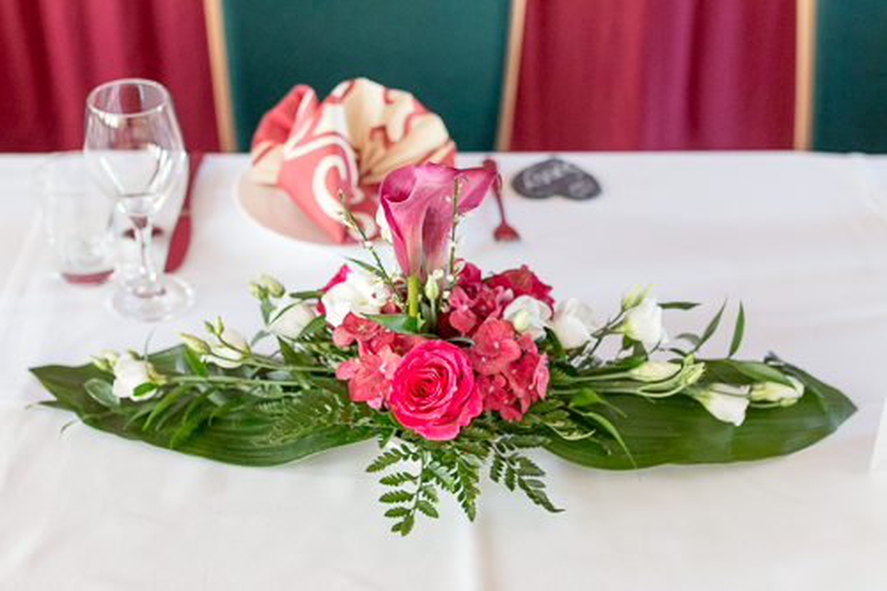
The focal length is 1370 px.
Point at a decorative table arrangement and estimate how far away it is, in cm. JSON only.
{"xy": [451, 370], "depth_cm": 89.4}
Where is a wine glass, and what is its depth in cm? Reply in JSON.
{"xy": [137, 181], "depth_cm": 111.4}
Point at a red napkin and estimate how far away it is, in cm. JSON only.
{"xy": [345, 148], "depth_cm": 122.7}
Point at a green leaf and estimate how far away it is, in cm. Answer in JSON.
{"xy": [204, 441], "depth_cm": 100.6}
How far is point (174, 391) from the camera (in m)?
0.998
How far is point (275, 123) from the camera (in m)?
1.294
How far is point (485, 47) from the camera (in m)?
1.584
